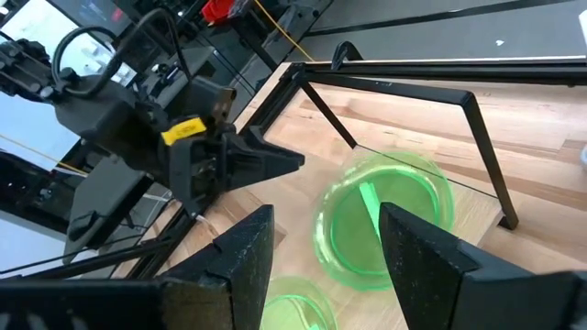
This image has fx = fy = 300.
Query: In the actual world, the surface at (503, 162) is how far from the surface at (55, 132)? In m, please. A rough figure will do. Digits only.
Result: 3.2
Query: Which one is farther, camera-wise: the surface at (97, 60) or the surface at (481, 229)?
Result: surface at (97, 60)
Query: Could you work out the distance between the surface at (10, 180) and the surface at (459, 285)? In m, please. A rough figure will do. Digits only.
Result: 3.6
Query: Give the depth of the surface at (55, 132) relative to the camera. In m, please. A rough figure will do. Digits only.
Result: 2.5
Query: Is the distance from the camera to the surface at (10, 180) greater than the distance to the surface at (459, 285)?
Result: Yes.
